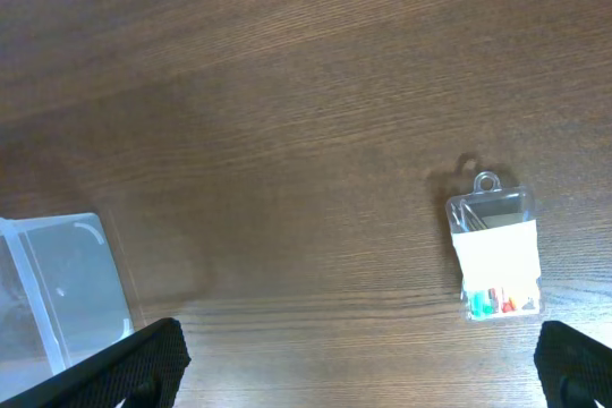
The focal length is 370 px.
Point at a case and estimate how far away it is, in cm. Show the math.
Location: (498, 256)
Endpoints: (483, 171), (509, 315)
Apparent size = sqrt((509 - 483)^2 + (315 - 171)^2) = 146 px
Physical size: about 12.5 cm
Distance = focal length * physical size / apparent size = 370 * 12.5 / 146 = 31.7 cm
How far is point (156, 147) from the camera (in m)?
0.38
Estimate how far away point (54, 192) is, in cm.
41.3
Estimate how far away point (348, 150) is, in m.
0.34
